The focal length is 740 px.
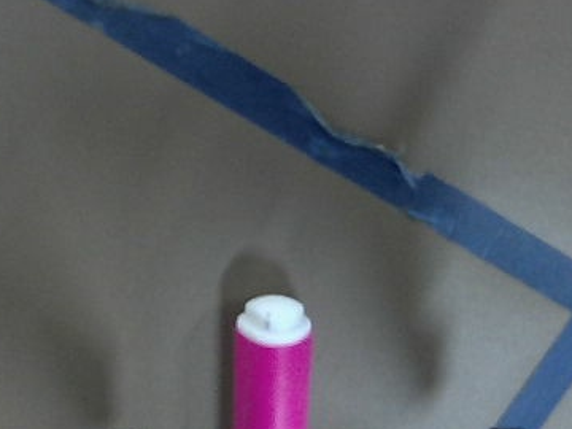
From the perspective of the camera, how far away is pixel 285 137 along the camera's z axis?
0.491 ft

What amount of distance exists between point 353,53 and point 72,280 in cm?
7.4

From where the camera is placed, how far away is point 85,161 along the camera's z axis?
14.6 cm

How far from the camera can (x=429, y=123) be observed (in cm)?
15.3

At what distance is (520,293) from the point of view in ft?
0.540

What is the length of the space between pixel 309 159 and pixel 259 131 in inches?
0.46

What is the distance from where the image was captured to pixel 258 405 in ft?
0.499

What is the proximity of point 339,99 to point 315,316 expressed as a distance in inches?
1.85

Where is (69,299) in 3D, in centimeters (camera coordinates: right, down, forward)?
(-4.5, 1.8, 15.3)

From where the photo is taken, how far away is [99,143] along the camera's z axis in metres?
0.146

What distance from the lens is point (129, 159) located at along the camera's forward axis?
0.483ft

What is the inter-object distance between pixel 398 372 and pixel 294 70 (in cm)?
7.0

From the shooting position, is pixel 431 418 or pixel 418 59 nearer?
pixel 418 59

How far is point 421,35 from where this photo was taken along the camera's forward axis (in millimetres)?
148

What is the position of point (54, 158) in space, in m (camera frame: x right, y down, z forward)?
(-0.046, -0.011, 0.145)

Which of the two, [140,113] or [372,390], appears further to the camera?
[372,390]

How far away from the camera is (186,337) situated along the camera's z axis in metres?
0.158

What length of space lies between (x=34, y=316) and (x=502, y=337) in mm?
102

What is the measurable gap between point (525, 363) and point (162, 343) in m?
0.081

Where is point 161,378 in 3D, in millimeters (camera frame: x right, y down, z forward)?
(-27, 36, 160)
